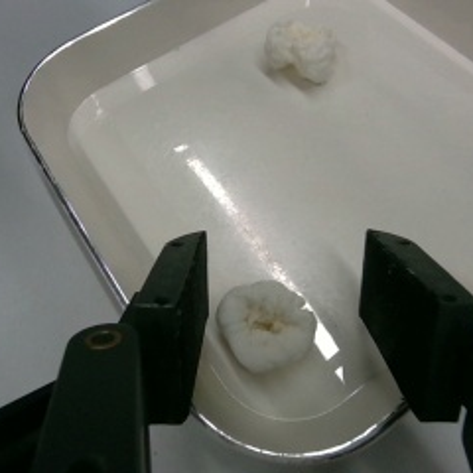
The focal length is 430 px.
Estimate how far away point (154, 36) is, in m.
0.159
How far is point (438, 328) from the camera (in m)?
0.065
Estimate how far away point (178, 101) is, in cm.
15.2
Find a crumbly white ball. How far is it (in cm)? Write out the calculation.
Pixel: (300, 50)
Edges: (264, 41), (331, 58)
Size in the image = √((331 - 264)² + (58 - 41)²) = 69 px
Actual size ≈ 2.4 cm
Distance = focal length · actual size / size in the image = 430 · 2.4 / 69 = 15.0 cm
